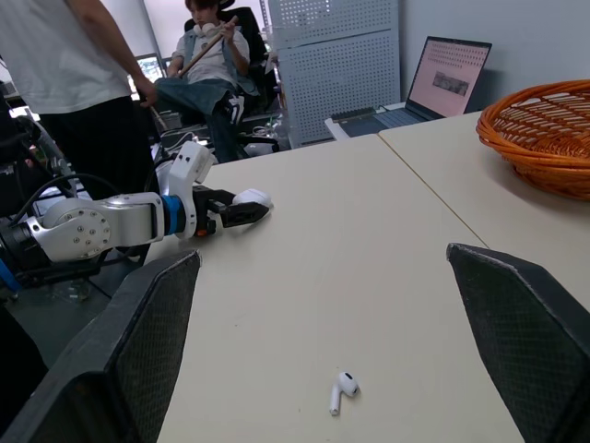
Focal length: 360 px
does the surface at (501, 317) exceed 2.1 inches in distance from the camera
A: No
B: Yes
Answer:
B
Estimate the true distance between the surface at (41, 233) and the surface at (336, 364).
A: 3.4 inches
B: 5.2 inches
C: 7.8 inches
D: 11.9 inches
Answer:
D
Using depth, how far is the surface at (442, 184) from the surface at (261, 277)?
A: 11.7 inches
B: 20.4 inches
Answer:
A
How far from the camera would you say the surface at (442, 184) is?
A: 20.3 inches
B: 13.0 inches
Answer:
A
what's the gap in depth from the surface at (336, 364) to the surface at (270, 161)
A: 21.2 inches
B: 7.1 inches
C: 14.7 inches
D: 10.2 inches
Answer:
C
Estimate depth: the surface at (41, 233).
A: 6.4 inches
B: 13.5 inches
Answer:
B
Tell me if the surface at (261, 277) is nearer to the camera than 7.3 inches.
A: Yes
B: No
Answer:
B
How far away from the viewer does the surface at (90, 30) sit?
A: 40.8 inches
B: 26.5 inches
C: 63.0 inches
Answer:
A
